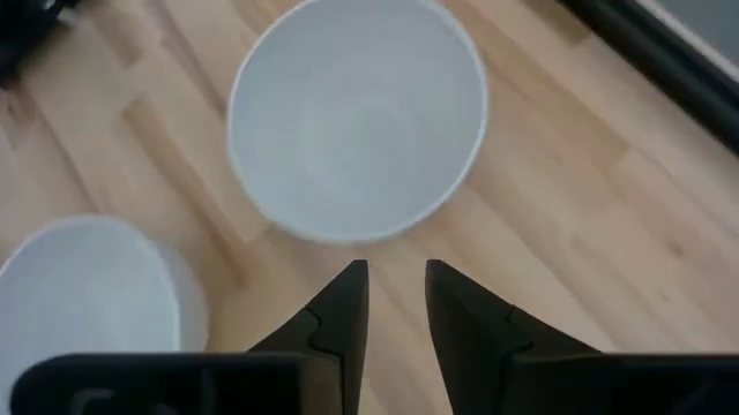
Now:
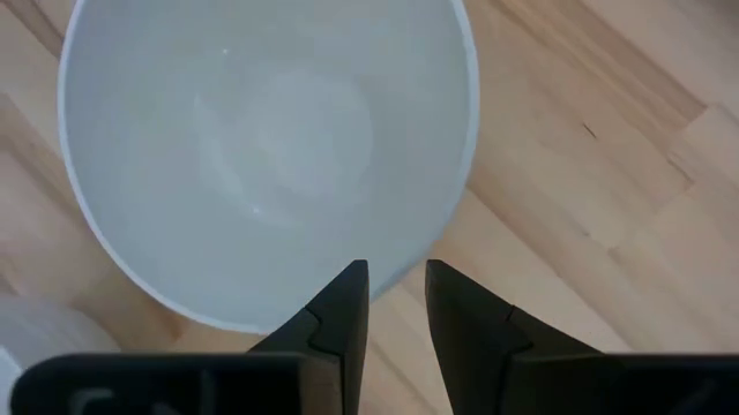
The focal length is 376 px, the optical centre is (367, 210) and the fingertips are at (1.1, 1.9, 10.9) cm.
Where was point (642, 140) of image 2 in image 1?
[591, 165]
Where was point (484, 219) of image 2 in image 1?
[483, 212]
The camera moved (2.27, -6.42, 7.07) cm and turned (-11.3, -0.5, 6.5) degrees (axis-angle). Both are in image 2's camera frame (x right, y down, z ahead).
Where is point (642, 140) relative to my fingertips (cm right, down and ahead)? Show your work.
Match in image 1: (591, 165)
Lens distortion: small
Corrected for the turn = (591, 165) rotated by (11.3, 0.5, -6.5) degrees = (596, 59)
Shift in y = 59 - 140 = -81 px
Pixels from centre = 59 - 210 = -151 px
Depth = (focal length × move down - pixels from centre × move ahead) / shift = (376 × (-6.42) - (-151) × 7.07) / (-81) = (-2413.92 - (-1067.57)) / (-81) = -1346.35 / (-81) = 16.6 cm
Right of the camera = (x - centre x) × depth / focal length = (642 - 367) × 16.6 / 376 = 12.1 cm
Down from the camera = (y - centre y) × depth / focal length = (140 - 210) × 16.6 / 376 = -3.1 cm
Offset = (right, down, depth) - fingertips = (12.1, -3.1, 16.6) - (1.1, 1.9, 10.9) = (11.0, -5.0, 5.7) cm
Between the fingers? no
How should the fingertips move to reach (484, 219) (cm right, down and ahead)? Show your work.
Match in image 1: (483, 212)
Lens distortion: small
Corrected for the turn = (483, 212) rotated by (11.3, 0.5, -6.5) degrees = (484, 123)
Shift in y = 123 - 219 = -96 px
Pixels from centre = 123 - 210 = -87 px
Depth = (focal length × move down - pixels from centre × move ahead) / shift = (376 × (-6.42) - (-87) × 7.07) / (-96) = (-2413.92 - (-615.09)) / (-96) = -1798.83 / (-96) = 18.7 cm
Right of the camera = (x - centre x) × depth / focal length = (484 - 367) × 18.7 / 376 = 5.8 cm
Down from the camera = (y - centre y) × depth / focal length = (219 - 210) × 18.7 / 376 = 0.4 cm
Offset = (right, down, depth) - fingertips = (5.8, 0.4, 18.7) - (1.1, 1.9, 10.9) = (4.7, -1.5, 7.8) cm
Between the fingers? no
